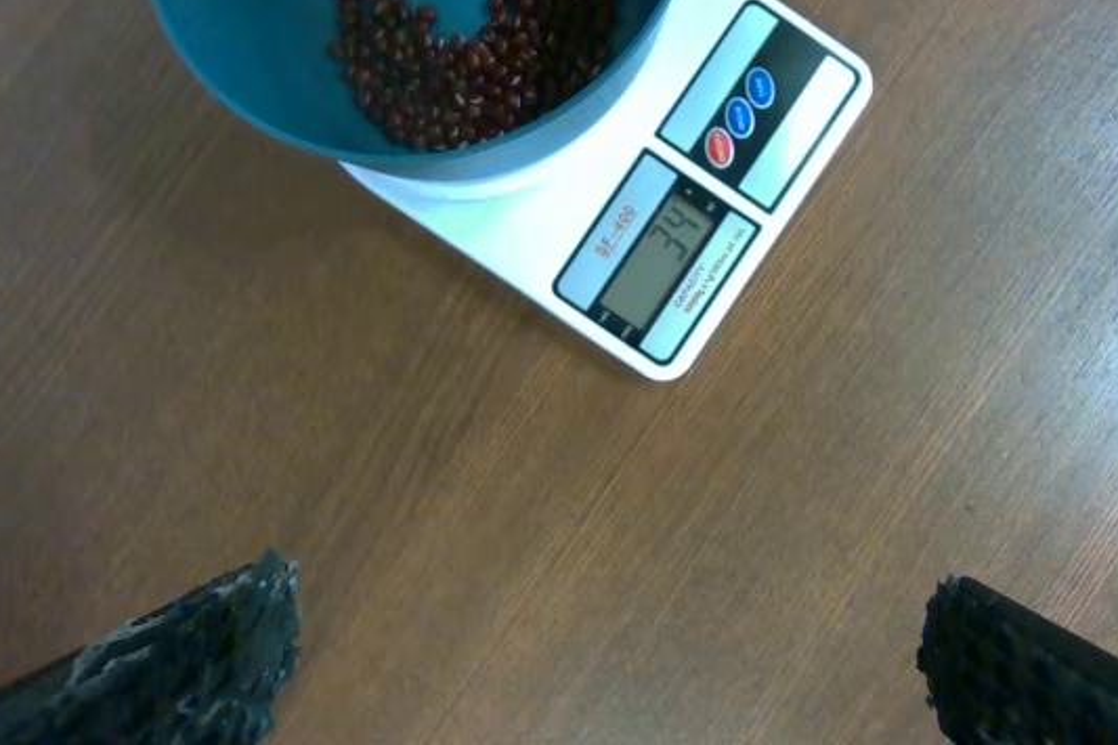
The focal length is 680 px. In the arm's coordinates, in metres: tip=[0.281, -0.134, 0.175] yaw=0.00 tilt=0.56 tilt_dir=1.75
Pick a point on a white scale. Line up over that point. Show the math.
White scale: pixel (628, 231)
Where the gripper would land: (669, 492)
Error right in the picture ≈ -0.016 m
Error up in the picture ≈ 0.103 m
Picture right, in the arm's axes = (cos(yaw), sin(yaw)) = (cos(0.00), sin(0.00)) = (1.000, 0.000)
Picture up, in the arm's axes = (-sin(yaw), cos(yaw)) = (0.000, 1.000)
Move = error right × picture right + error up × picture up = -0.016 × (1.000, 0.000) + 0.103 × (0.000, 1.000) = (-0.016, 0.103) m
Target = tip + move = (0.281, -0.134) + (-0.016, 0.103) = (0.265, -0.031) m
Length of the move = √((-0.016)² + 0.103²) = 0.104 m
Lined up to begin with (within 0.02 m)? 0.104 ≥ 0.02, so no
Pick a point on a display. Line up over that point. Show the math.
Display: pixel (678, 229)
Where the gripper would land: (669, 492)
Error right in the picture ≈ 0.004 m
Error up in the picture ≈ 0.104 m
Picture right, in the arm's axes = (cos(yaw), sin(yaw)) = (cos(0.00), sin(0.00)) = (1.000, 0.000)
Picture up, in the arm's axes = (-sin(yaw), cos(yaw)) = (0.000, 1.000)
Move = error right × picture right + error up × picture up = 0.004 × (1.000, 0.000) + 0.104 × (0.000, 1.000) = (0.004, 0.104) m
Target = tip + move = (0.281, -0.134) + (0.004, 0.104) = (0.285, -0.030) m
Length of the move = √(0.004² + 0.104²) = 0.104 m
Lined up to begin with (within 0.02 m)? 0.104 ≥ 0.02, so no
